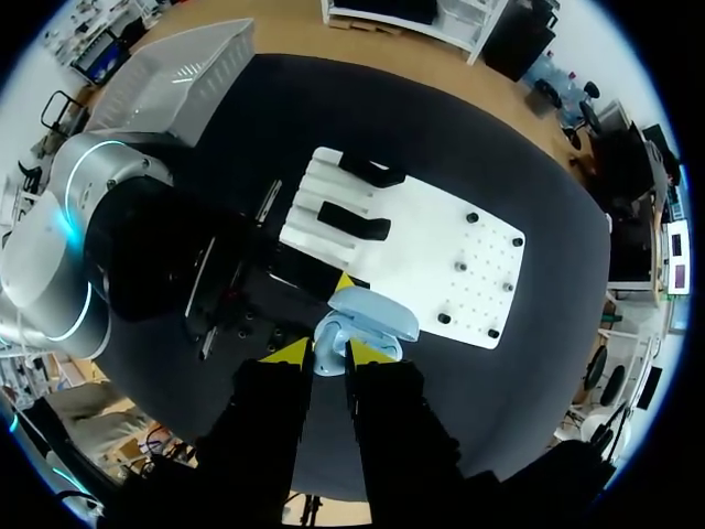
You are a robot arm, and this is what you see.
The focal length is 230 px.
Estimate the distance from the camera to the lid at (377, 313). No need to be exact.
111 mm
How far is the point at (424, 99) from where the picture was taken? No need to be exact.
261 mm
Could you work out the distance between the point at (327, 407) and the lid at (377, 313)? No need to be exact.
202 mm
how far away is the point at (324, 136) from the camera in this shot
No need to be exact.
257 mm
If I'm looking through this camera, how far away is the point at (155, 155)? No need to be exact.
260 mm
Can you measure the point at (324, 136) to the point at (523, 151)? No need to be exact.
315 mm
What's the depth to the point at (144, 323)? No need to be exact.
243 mm
